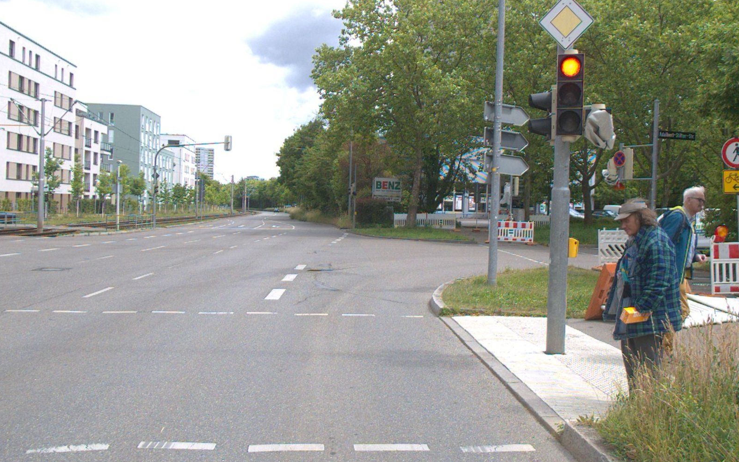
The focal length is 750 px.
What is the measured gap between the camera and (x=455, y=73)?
137ft

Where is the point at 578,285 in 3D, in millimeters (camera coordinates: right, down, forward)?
(4140, 1016, 14979)

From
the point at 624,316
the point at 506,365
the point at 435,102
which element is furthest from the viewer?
the point at 435,102

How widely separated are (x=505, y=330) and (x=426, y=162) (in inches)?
1728

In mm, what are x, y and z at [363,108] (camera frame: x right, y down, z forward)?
(-362, -6976, 44742)

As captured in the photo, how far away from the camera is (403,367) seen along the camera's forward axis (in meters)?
7.61

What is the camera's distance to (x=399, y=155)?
1944 inches

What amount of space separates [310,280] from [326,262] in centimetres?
505

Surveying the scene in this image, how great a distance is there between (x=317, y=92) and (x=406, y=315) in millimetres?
32107

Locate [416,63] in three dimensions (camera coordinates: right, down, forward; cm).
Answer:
(270, -915, 4300)

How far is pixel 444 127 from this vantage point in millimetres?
43796

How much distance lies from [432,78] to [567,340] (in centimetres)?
3343

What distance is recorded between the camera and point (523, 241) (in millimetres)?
37779

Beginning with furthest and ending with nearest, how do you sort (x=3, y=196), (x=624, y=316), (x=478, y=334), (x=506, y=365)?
(x=3, y=196) → (x=478, y=334) → (x=506, y=365) → (x=624, y=316)

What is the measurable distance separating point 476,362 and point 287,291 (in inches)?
258

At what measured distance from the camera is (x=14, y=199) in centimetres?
7570

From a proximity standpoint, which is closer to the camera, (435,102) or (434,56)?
(435,102)

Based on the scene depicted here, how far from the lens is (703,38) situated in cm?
2017

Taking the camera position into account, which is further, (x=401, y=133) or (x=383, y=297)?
(x=401, y=133)

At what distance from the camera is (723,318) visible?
4.63 m

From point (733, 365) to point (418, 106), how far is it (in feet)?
153

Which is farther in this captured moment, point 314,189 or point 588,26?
point 314,189

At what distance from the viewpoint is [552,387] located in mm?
6523
